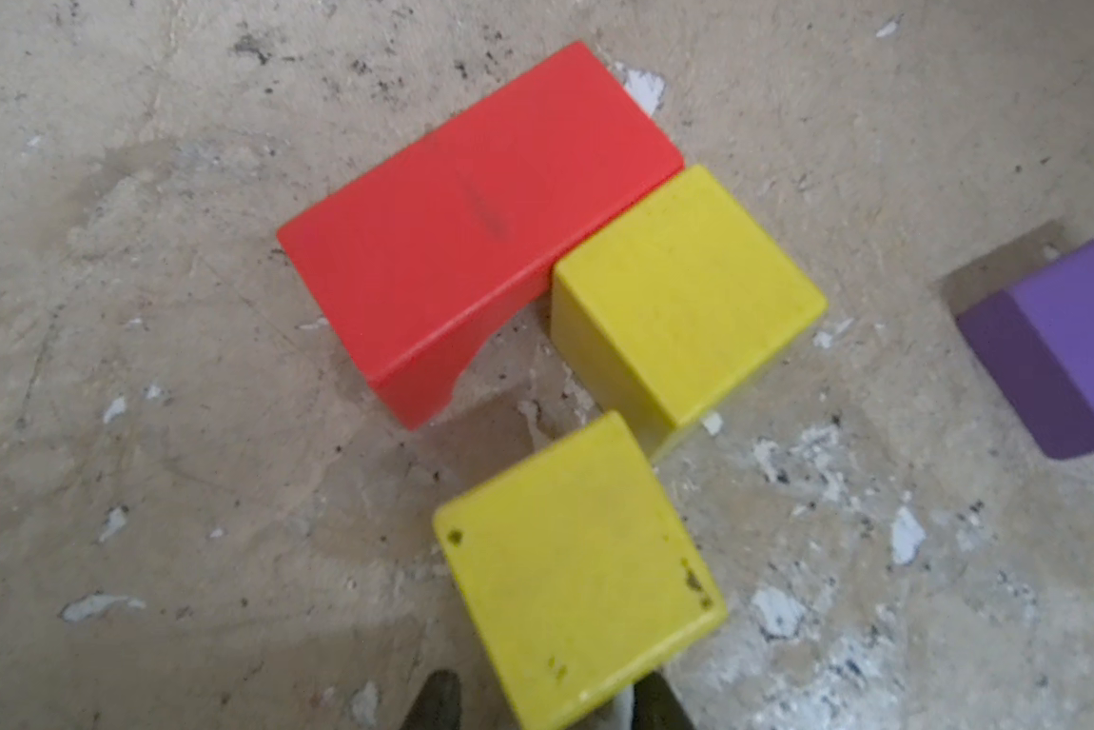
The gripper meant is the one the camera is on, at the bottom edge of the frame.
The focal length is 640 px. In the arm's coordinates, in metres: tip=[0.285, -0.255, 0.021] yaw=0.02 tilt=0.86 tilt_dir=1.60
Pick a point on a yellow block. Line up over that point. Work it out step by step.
Yellow block: at (588, 588)
Where the gripper would land: (537, 719)
Gap right in the image ≈ 0.006 m
Gap up in the image ≈ 0.016 m
Image right, in the arm's axes = (cos(yaw), sin(yaw)) = (cos(0.02), sin(0.02)) = (1.000, 0.020)
Image up, in the arm's axes = (-sin(yaw), cos(yaw)) = (-0.020, 1.000)
Move = gap right × image right + gap up × image up = 0.006 × (1.000, 0.020) + 0.016 × (-0.020, 1.000) = (0.006, 0.016) m
New position = tip + move = (0.285, -0.255) + (0.006, 0.016) = (0.291, -0.239) m
Length of the move = √(0.006² + 0.016²) = 0.017 m
Lined up already (within 0.02 m)? 0.017 < 0.02, so yes
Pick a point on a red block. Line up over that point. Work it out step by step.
Red block: at (436, 244)
Where the gripper would land: (537, 719)
Gap right in the image ≈ -0.016 m
Gap up in the image ≈ 0.062 m
Image right, in the arm's axes = (cos(yaw), sin(yaw)) = (cos(0.02), sin(0.02)) = (1.000, 0.020)
Image up, in the arm's axes = (-sin(yaw), cos(yaw)) = (-0.020, 1.000)
Move = gap right × image right + gap up × image up = -0.016 × (1.000, 0.020) + 0.062 × (-0.020, 1.000) = (-0.017, 0.062) m
New position = tip + move = (0.285, -0.255) + (-0.017, 0.062) = (0.268, -0.193) m
Length of the move = √((-0.017)² + 0.062²) = 0.064 m
Lined up already (within 0.02 m)? 0.064 ≥ 0.02, so no
